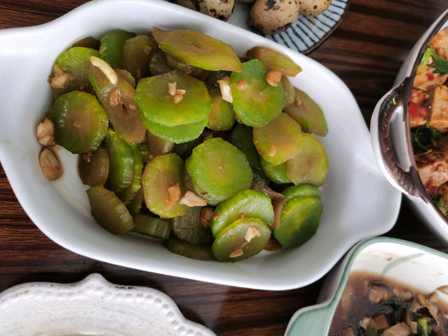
What's the camera depth reading for the dish handle @ [400, 142]? Roughly is fine. around 39 cm
Which one is closer to the lens, the spot at [447, 151] or the spot at [46, 85], in this image? the spot at [46, 85]
What's the distance to the round green vegetable slice @ [198, 49] from the camera position? Roughly is fine. around 36 cm
What is the distance between the camera and the spot at [126, 182]? Roughly is fine. around 37 cm
Could you estimate how far the spot at [118, 91] is from the camera? Roughly is fine. around 36 cm
How much distance lies between the spot at [126, 182] and the round green vegetable slice @ [198, 49], point to point? Roughly is fine. around 9 cm
